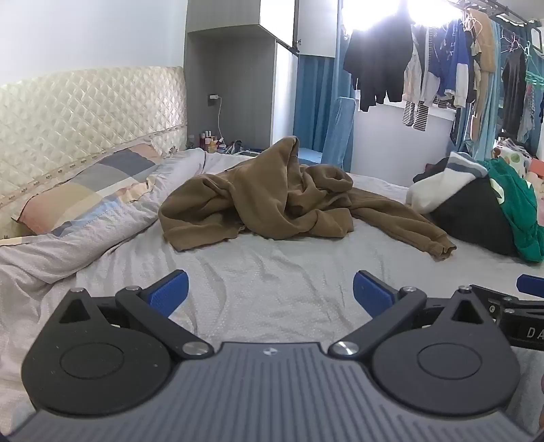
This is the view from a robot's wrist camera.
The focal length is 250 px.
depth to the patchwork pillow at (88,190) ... 660 millimeters.
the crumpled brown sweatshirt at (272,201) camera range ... 678 millimeters.
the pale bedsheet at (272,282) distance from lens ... 521 millimeters.
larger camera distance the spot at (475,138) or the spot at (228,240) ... The spot at (475,138).
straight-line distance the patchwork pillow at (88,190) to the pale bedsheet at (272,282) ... 650 millimeters.
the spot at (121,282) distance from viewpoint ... 471 millimeters.
